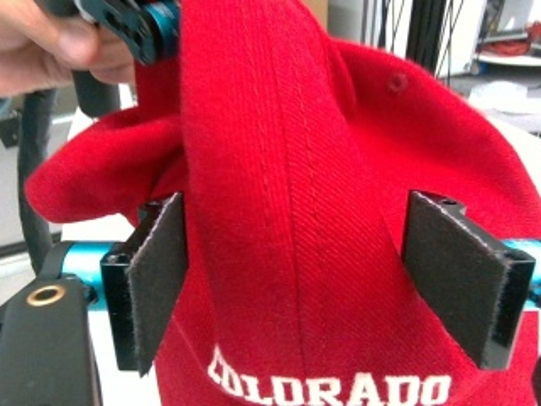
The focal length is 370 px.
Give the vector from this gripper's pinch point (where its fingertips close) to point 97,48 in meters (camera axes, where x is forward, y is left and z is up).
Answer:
(0.029, 0.073, 0.067)

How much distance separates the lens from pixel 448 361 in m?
0.09

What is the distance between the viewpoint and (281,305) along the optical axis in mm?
97

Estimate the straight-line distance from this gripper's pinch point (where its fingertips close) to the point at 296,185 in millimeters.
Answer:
21

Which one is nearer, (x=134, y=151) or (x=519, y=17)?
(x=134, y=151)

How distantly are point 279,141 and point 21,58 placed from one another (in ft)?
0.51

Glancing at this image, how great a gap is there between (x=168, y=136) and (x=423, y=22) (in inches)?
52.64

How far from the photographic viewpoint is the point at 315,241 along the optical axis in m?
0.09

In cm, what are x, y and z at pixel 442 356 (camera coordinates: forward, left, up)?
(8.8, -4.1, -3.6)

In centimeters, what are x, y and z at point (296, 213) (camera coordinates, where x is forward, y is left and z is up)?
(9.2, -0.6, -0.3)

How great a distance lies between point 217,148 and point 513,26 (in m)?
3.15

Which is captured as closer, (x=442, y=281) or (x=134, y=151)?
(x=442, y=281)

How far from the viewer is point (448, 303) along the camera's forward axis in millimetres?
74

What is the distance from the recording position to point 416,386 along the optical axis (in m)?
0.10

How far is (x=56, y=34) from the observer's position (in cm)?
13.4

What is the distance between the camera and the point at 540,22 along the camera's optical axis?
237.1cm

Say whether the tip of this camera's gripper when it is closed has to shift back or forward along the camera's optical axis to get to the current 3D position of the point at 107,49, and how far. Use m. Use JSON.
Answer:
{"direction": "forward", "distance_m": 0.038}

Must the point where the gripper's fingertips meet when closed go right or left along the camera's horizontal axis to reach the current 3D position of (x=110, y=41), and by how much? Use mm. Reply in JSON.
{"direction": "left", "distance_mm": 71}

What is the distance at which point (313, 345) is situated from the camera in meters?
0.10

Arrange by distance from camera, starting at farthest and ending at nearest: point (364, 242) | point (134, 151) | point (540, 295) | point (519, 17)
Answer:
point (519, 17)
point (134, 151)
point (364, 242)
point (540, 295)

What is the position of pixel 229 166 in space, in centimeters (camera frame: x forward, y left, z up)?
(9.8, 1.1, 1.0)

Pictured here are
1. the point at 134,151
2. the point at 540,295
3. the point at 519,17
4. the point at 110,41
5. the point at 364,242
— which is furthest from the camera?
the point at 519,17

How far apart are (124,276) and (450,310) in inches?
2.44

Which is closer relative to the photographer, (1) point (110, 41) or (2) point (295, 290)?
(2) point (295, 290)

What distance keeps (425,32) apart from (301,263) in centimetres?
137.3

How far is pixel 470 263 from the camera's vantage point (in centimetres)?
6.6

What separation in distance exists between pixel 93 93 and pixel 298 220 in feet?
0.51
